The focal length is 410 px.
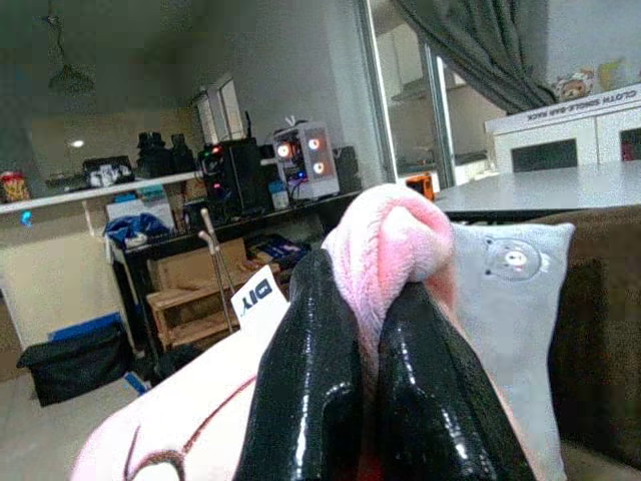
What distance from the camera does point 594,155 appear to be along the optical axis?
1233 millimetres

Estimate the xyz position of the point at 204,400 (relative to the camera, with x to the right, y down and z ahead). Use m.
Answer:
(-0.031, 0.042, 0.106)

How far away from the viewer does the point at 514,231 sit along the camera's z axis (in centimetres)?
60.8

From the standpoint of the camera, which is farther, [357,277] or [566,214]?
[566,214]

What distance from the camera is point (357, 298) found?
0.236ft

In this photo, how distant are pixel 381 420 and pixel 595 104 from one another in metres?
1.463

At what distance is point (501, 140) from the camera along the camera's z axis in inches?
57.40

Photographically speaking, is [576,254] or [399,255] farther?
[576,254]

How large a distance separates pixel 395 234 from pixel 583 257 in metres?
0.680

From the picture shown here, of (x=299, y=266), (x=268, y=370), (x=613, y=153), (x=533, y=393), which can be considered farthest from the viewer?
(x=613, y=153)

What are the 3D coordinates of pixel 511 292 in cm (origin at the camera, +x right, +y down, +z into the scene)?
(26.5, 7.6, 57.1)

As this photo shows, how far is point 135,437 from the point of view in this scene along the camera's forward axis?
109 millimetres

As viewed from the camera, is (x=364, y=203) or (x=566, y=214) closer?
(x=364, y=203)

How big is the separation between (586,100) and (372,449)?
147.9 centimetres

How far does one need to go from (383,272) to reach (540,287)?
578mm

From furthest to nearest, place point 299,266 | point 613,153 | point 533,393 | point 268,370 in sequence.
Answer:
point 613,153, point 533,393, point 299,266, point 268,370

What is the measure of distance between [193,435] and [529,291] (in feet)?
1.860

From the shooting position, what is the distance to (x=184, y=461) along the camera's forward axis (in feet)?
0.317

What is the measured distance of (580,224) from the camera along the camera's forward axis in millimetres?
660

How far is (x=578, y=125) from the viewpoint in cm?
125.0

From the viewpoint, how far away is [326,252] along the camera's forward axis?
8.4 centimetres

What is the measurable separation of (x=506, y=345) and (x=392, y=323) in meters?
0.557

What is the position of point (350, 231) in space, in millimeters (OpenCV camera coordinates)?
(5, -1, 80)
